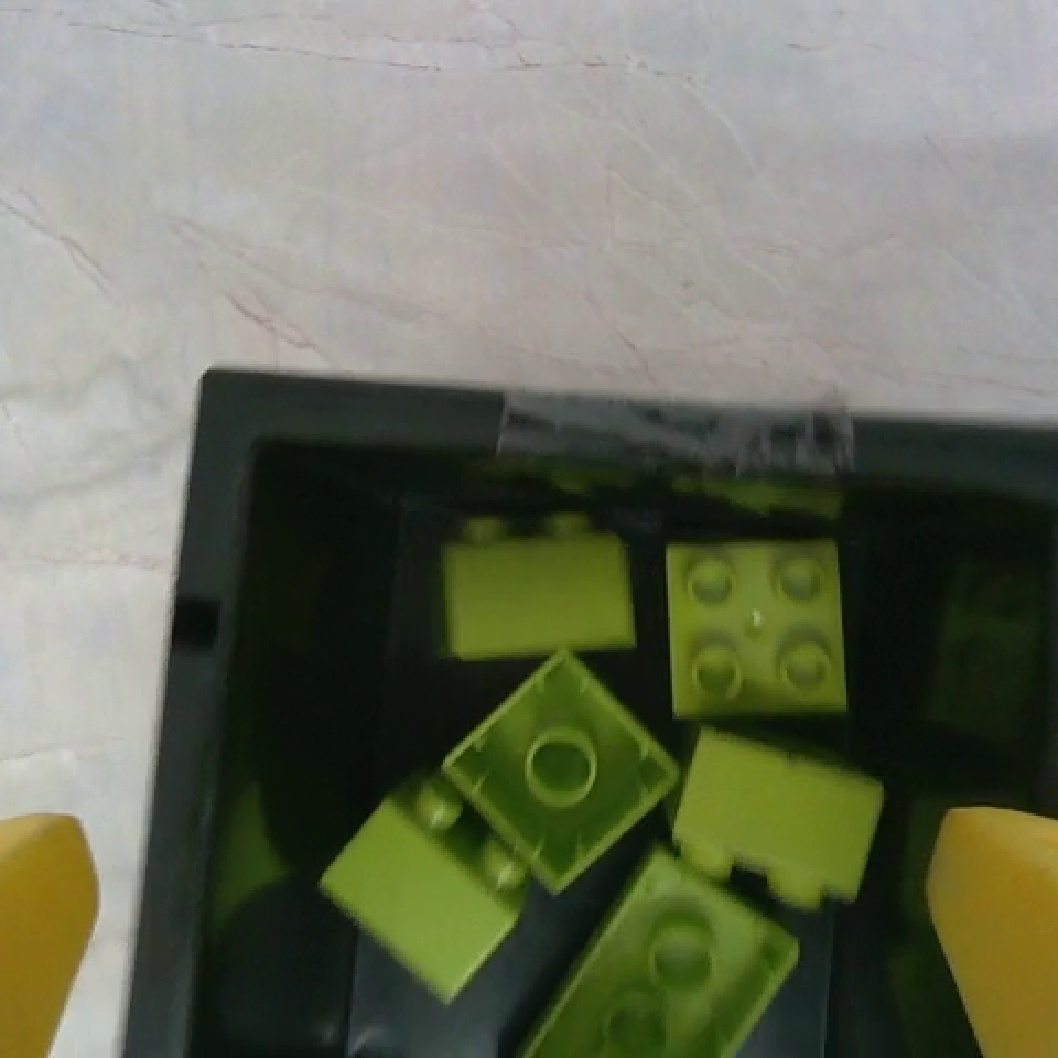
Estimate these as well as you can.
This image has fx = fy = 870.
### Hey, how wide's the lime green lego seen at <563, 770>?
The real width of the lime green lego seen at <563, 770> is roughly 3.2 cm.

